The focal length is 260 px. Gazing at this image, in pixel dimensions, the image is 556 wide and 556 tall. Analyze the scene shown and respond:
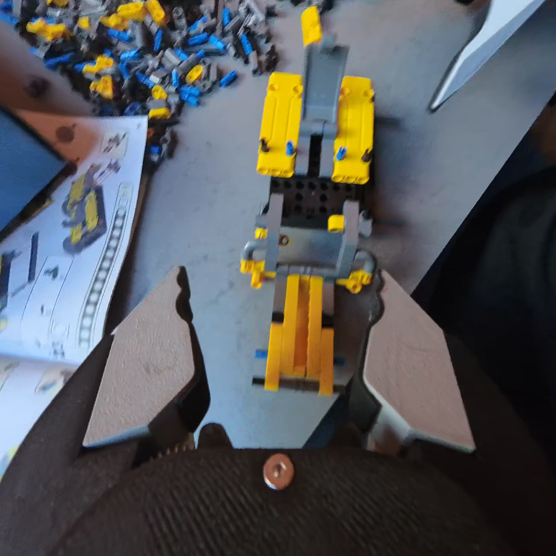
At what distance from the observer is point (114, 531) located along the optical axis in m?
0.041

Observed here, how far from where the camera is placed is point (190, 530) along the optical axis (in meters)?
0.041

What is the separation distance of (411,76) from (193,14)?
7.43 inches

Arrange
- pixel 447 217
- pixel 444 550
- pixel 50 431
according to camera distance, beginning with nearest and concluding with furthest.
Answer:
1. pixel 444 550
2. pixel 50 431
3. pixel 447 217

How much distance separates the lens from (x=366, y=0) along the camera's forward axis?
0.784ft

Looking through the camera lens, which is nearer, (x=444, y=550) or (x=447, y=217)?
(x=444, y=550)

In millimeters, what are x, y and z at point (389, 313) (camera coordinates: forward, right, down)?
(94, 42, 14)

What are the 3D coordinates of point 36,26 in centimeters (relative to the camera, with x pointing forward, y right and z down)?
(22.1, -19.2, -19.8)

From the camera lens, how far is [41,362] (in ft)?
0.558

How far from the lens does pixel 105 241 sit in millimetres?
187

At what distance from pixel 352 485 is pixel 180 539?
30 millimetres

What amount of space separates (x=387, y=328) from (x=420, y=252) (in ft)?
0.429

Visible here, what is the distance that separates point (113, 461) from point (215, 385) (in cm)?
12.5

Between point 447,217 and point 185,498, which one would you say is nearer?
point 185,498

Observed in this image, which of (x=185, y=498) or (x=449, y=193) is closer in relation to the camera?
(x=185, y=498)

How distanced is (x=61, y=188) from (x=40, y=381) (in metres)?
0.135

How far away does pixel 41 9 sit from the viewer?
0.735 ft

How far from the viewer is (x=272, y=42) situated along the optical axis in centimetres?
23.0

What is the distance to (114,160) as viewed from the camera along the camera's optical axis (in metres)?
0.200

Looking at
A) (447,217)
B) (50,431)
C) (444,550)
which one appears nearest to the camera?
(444,550)

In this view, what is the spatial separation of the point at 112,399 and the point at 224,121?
0.215 m

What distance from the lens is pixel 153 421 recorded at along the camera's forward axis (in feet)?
0.199

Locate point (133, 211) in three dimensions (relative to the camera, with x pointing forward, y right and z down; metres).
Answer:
(0.191, -0.103, -0.046)
